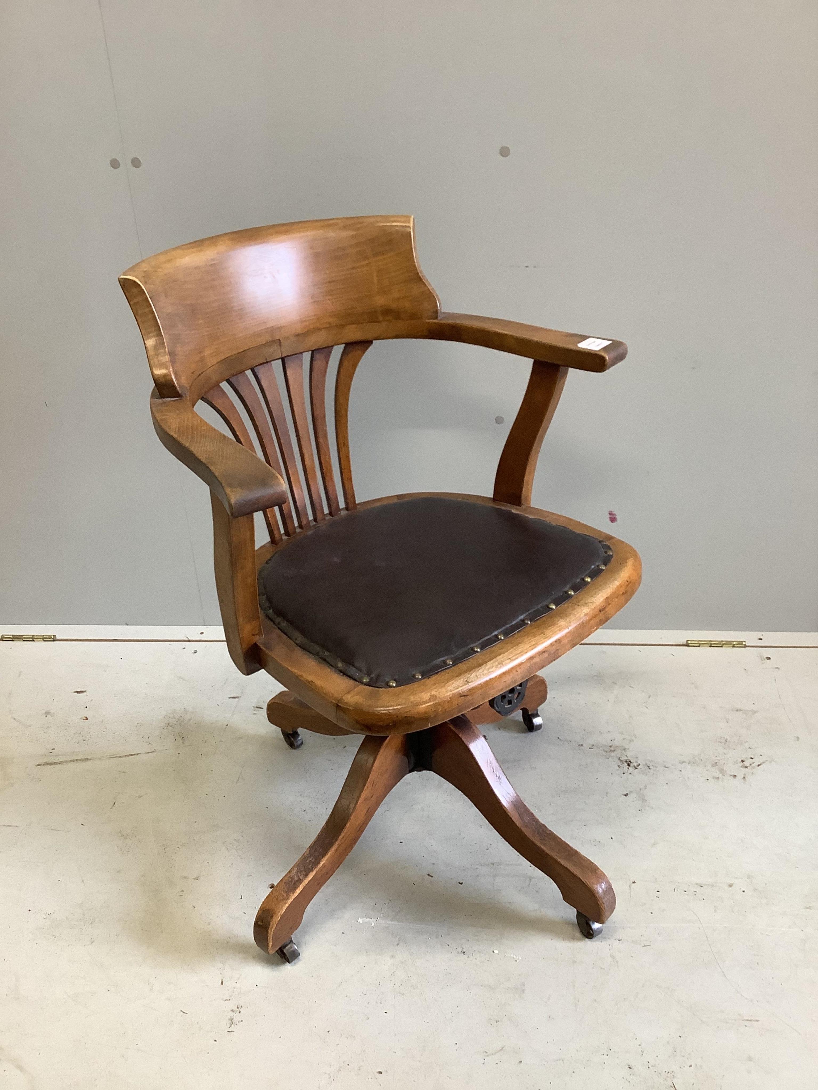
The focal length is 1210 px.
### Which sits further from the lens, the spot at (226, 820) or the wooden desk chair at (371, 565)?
The spot at (226, 820) is deeper.

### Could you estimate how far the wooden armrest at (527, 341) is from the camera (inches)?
Its depth is about 56.0 inches.

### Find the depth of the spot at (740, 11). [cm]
Maybe 154.0 centimeters.

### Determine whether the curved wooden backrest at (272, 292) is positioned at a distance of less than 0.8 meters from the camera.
No

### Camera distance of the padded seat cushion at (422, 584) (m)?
1.327 meters, roughly.

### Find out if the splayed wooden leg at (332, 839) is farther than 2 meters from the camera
No

